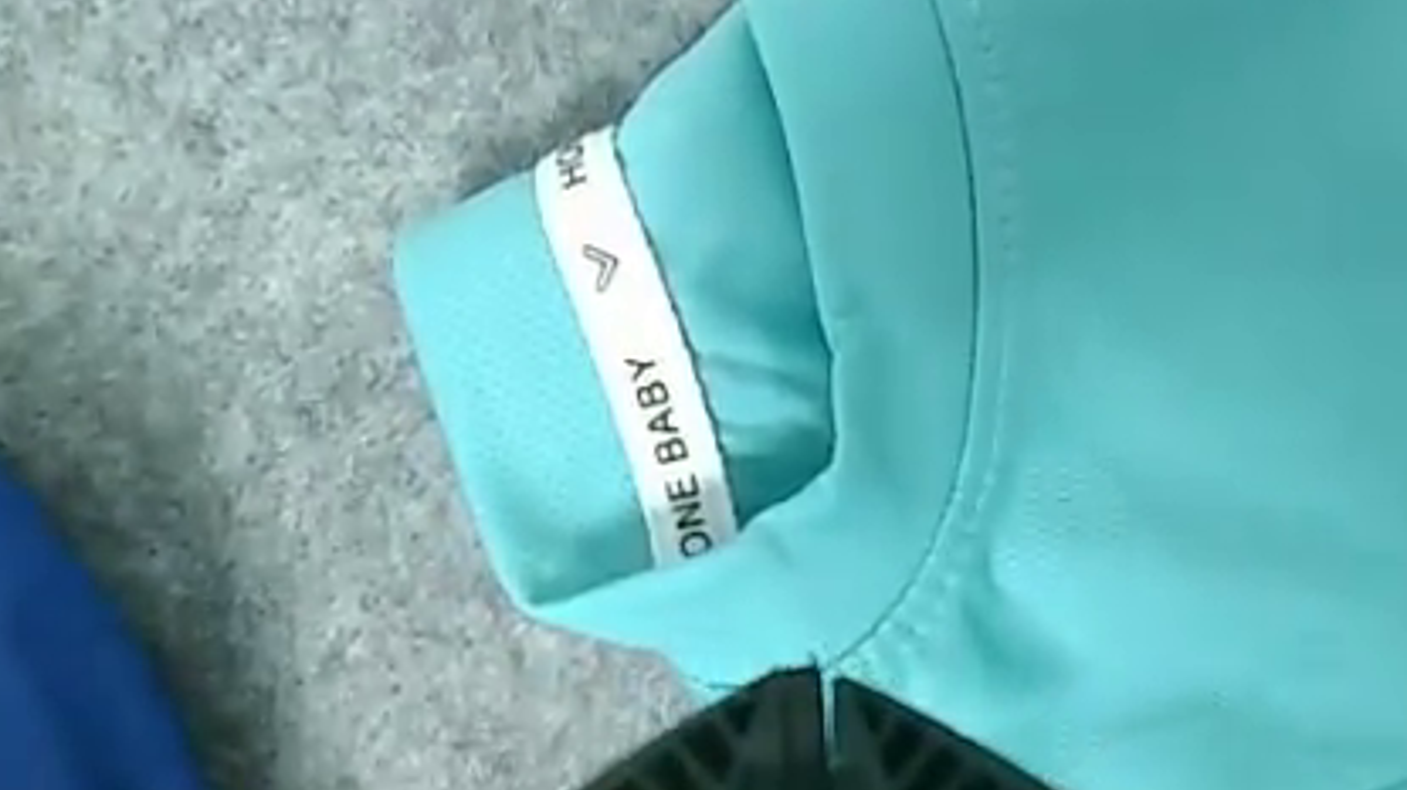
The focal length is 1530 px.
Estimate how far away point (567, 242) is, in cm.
17.4
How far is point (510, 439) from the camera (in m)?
0.178
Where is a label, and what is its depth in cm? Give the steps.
Position in the image: (642, 398)
Opposite edges: (569, 147), (702, 549)
Size in pixels = √((702 − 569)² + (549 − 147)²) = 423 px
True size ≈ 4.9 cm
Depth = focal length × true size / size in pixels = 1530 × 4.9 / 423 = 17.7 cm
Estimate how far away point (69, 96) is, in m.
0.199
